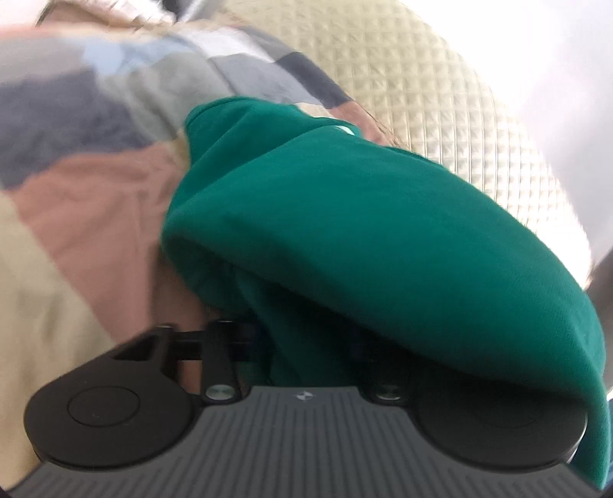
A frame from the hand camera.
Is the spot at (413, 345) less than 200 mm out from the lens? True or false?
true
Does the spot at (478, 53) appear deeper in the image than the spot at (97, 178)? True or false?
true
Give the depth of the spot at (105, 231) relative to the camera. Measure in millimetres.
approx. 150 mm
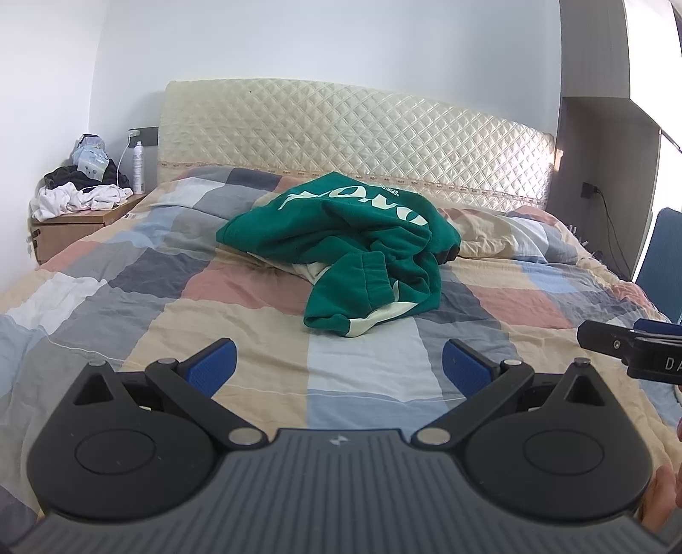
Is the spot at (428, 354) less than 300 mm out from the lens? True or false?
false
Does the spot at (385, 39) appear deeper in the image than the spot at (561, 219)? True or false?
false
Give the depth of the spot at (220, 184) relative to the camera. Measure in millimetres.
approx. 996 mm
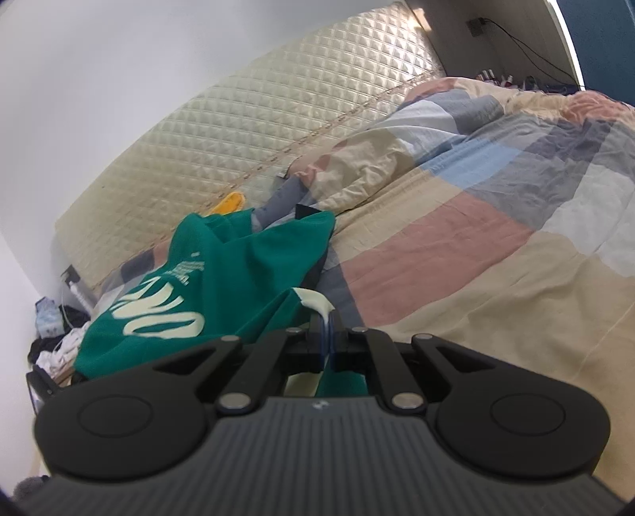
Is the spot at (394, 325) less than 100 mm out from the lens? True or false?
false
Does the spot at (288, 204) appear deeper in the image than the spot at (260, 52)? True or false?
false
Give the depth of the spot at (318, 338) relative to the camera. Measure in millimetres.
approx. 102 mm
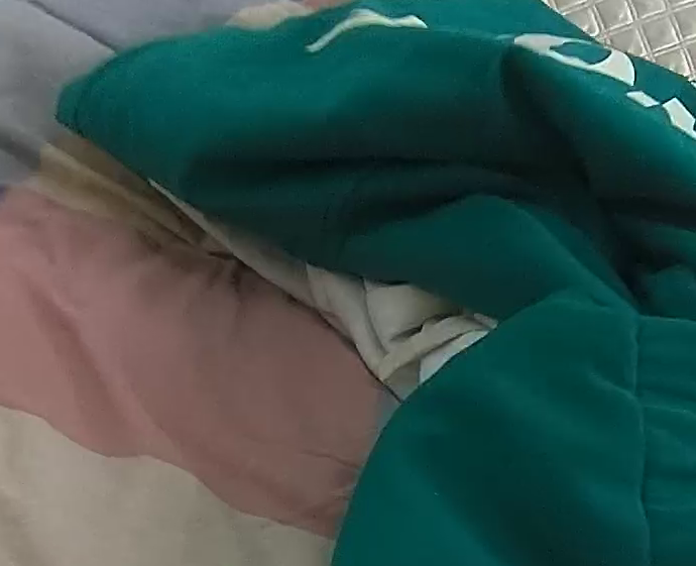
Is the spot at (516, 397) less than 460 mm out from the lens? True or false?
true
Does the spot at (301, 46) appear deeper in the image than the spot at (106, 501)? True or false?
true
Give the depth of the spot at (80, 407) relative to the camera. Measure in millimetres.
approx. 281 mm
